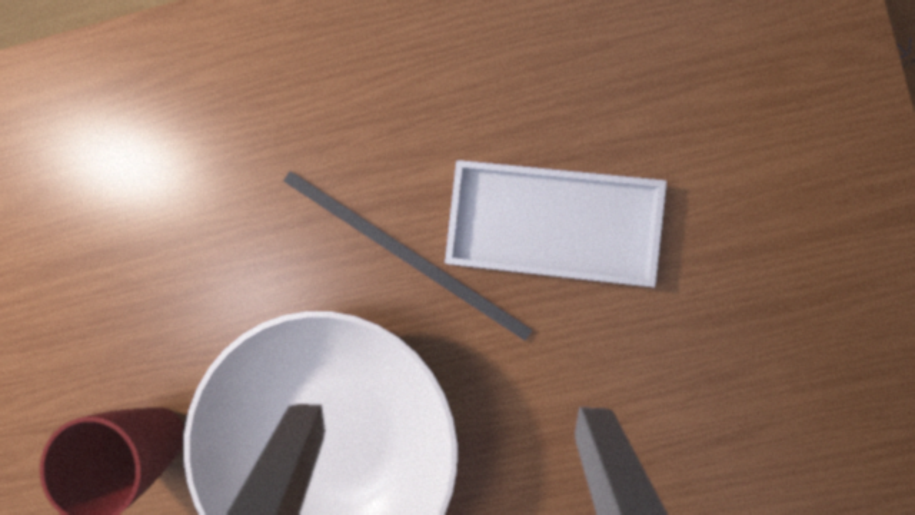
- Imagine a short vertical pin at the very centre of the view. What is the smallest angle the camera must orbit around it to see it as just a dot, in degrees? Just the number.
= 4
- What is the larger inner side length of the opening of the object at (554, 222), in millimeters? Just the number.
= 121
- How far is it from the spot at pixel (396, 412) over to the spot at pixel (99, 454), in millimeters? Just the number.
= 187
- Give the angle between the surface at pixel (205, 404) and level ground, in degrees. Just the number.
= 63
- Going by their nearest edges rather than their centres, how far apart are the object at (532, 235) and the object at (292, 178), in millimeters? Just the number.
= 6
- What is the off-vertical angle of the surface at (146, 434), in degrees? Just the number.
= 9
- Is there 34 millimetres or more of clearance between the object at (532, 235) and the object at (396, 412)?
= yes
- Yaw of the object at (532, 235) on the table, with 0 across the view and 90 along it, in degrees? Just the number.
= 6
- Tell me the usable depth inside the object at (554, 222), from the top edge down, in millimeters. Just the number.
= 8
